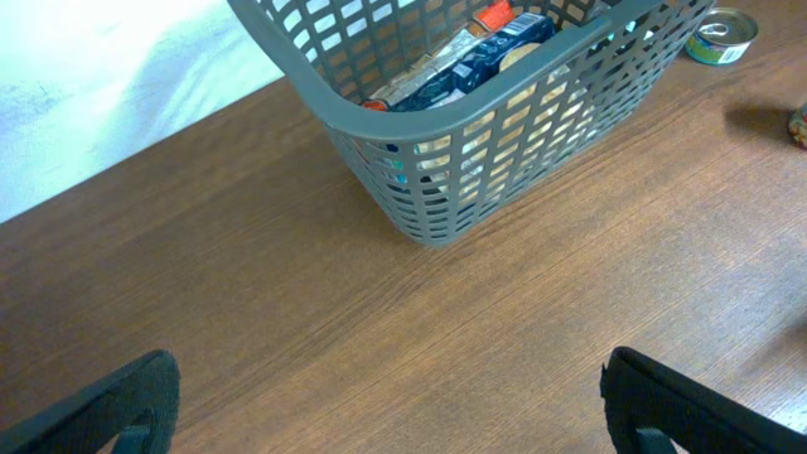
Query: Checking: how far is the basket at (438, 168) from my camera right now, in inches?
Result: ~11.4 inches
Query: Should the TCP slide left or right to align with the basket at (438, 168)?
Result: right
